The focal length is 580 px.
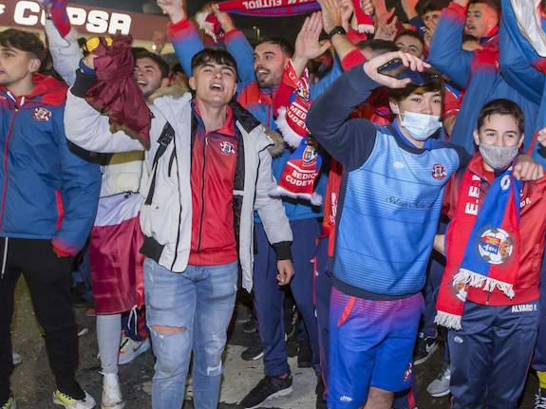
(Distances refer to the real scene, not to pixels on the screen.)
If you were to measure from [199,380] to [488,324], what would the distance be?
191cm

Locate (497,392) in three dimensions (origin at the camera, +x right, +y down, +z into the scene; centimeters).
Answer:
(123, 105, 302)

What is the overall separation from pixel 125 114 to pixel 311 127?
123cm

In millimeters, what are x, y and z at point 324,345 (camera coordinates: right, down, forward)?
(372, 962, 3989)

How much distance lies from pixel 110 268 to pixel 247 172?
151cm

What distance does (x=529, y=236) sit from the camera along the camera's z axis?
2.92m

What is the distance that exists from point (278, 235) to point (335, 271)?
3.43 feet

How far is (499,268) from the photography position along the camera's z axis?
2888mm

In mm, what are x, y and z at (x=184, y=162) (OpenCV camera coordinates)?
(-483, -252, 3641)

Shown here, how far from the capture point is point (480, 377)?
3.03 meters

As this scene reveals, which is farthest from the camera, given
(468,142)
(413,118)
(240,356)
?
(240,356)

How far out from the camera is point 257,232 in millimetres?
4693

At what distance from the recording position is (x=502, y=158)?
9.37 ft

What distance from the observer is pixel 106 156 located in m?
4.64

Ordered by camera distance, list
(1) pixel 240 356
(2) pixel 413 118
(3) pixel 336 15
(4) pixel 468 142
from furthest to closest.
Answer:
1. (1) pixel 240 356
2. (4) pixel 468 142
3. (3) pixel 336 15
4. (2) pixel 413 118

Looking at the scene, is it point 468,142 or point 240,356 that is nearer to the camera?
point 468,142

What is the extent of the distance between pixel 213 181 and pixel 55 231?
142 cm

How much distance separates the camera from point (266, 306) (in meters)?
4.66

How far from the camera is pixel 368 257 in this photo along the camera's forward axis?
2927 millimetres

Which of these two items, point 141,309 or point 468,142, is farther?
point 141,309

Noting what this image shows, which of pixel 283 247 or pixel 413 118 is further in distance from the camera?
pixel 283 247

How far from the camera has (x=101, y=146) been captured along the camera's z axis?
3.74 meters

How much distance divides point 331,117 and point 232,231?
4.34 ft
